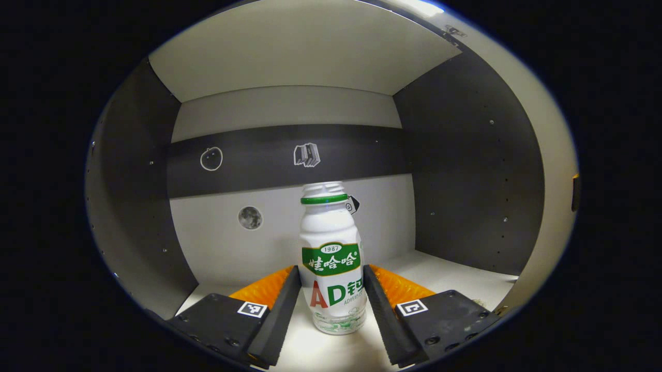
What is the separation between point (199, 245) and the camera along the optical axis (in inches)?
8.47

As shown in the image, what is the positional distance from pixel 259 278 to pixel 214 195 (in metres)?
0.186

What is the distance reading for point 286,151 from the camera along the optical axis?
0.265 metres

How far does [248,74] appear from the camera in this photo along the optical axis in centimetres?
20.5

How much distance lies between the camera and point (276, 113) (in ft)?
0.862

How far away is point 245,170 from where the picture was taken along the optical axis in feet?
0.804

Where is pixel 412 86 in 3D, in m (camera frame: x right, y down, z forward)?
(0.186, -0.262, 0.270)

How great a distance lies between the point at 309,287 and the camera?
0.400 ft

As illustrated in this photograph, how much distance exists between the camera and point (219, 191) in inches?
9.11

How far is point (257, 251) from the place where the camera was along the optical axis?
247 millimetres

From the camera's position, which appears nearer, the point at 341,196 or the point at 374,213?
the point at 341,196

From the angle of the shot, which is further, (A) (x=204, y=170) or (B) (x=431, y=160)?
(B) (x=431, y=160)

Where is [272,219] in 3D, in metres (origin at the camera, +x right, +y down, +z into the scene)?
(-0.094, 0.058, 0.257)

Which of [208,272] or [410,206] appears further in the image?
[410,206]

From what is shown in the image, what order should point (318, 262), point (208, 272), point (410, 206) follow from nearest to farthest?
point (318, 262), point (208, 272), point (410, 206)

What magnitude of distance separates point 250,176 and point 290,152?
0.080 metres

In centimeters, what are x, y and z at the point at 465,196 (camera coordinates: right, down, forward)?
(23.4, 1.5, 21.4)

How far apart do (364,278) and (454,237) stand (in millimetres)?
230

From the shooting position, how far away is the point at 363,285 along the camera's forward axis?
12.8 centimetres

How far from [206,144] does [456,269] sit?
20.69 inches

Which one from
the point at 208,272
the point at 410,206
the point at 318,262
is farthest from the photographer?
the point at 410,206

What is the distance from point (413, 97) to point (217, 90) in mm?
416

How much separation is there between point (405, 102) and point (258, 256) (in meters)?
0.473
